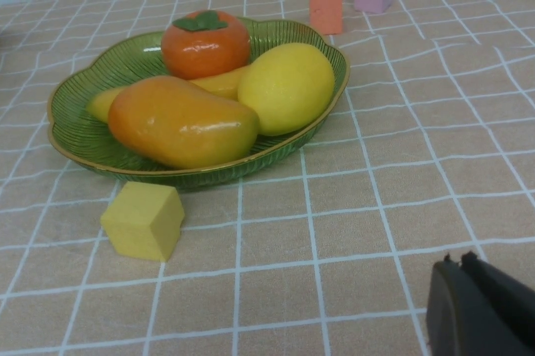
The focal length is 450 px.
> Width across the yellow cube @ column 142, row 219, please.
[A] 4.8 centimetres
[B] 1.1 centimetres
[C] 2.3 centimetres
A
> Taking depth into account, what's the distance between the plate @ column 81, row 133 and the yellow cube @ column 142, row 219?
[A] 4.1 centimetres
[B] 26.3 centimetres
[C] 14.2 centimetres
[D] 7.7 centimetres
C
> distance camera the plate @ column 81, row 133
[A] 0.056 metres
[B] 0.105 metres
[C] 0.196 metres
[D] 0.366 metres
D
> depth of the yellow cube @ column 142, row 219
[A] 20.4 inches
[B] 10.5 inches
B
